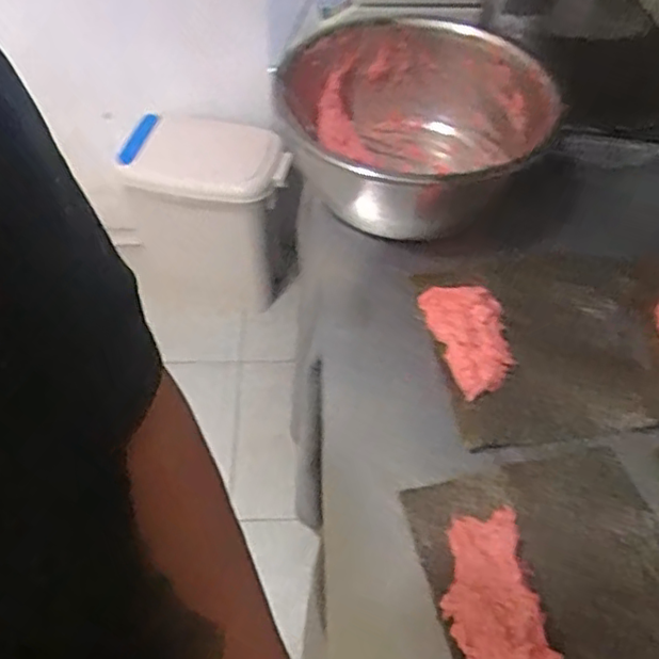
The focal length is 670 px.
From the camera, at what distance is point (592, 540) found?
50.4 centimetres

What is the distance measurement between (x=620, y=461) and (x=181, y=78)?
3.843ft

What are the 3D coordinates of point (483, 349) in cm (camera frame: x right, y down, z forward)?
(13.7, 1.7, 59.2)

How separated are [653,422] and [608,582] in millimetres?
154

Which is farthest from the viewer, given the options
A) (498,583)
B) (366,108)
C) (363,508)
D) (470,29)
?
(366,108)

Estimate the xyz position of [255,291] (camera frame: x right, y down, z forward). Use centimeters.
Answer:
(-17.6, -9.0, 158.9)

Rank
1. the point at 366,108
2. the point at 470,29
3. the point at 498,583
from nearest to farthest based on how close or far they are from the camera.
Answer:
the point at 498,583
the point at 470,29
the point at 366,108

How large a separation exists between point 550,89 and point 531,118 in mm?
43

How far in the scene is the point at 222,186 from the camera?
1418mm

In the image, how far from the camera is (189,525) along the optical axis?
388mm

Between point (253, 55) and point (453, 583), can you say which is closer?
point (453, 583)

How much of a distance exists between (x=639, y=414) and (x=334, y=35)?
1.626ft

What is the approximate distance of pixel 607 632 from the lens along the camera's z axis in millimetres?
466

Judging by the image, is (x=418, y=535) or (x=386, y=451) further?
(x=386, y=451)

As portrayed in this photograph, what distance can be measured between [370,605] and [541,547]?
136 mm

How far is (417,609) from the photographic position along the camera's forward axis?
477 mm

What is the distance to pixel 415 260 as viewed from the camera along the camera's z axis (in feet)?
2.272

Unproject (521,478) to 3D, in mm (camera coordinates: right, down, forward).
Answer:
(153, 118, 532)

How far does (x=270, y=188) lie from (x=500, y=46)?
702mm

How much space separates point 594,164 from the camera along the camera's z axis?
0.829m

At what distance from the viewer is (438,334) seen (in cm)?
62.0

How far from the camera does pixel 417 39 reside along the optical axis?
0.775m

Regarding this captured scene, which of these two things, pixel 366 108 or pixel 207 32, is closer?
pixel 366 108
